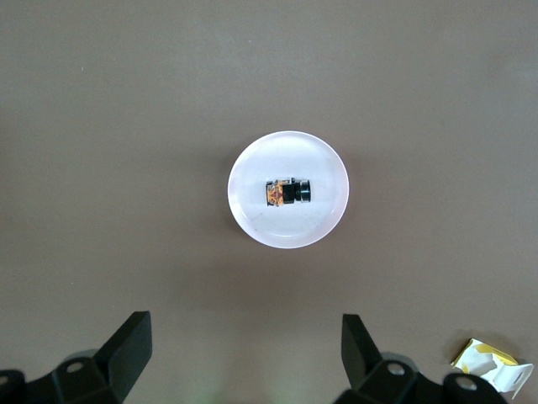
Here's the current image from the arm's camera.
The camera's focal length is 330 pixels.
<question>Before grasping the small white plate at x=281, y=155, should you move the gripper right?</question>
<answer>yes</answer>
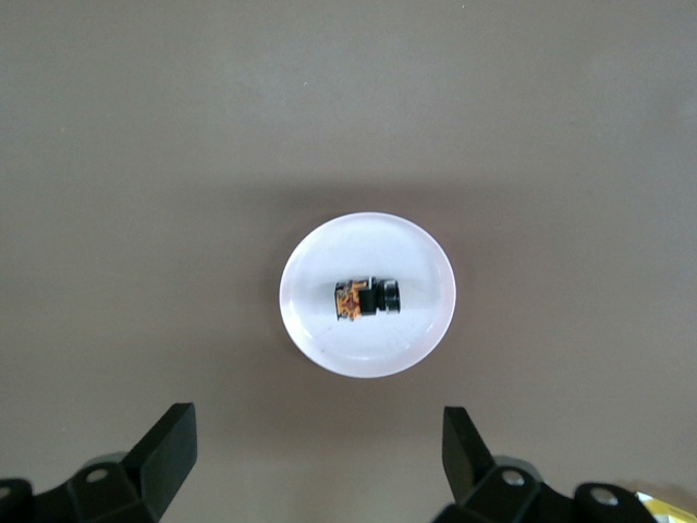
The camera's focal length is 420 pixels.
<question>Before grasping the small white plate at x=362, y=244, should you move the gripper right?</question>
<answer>yes</answer>
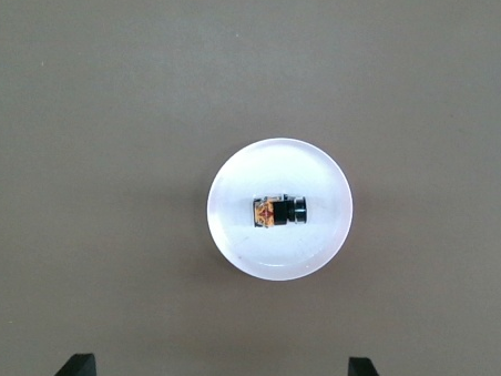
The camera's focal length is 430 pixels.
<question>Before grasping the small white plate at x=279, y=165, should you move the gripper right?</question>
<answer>yes</answer>
